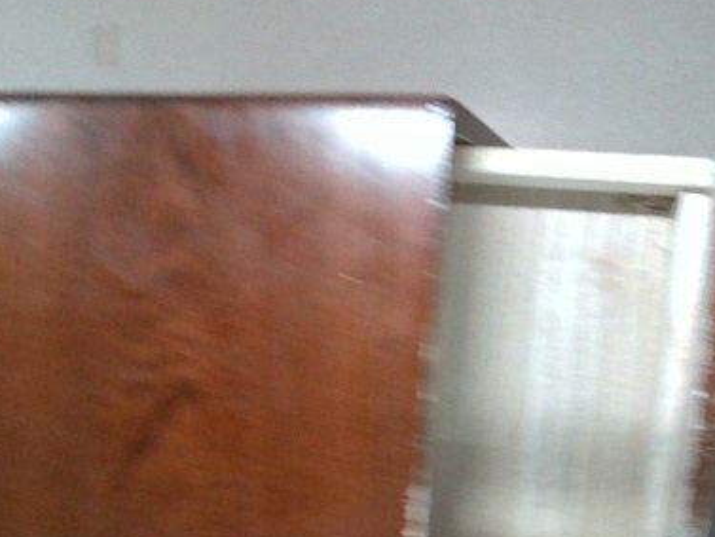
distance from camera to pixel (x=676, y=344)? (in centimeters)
27.8

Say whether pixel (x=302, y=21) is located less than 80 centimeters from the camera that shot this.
Yes

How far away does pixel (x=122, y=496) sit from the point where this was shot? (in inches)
12.3

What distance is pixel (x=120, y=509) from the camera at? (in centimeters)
31.2

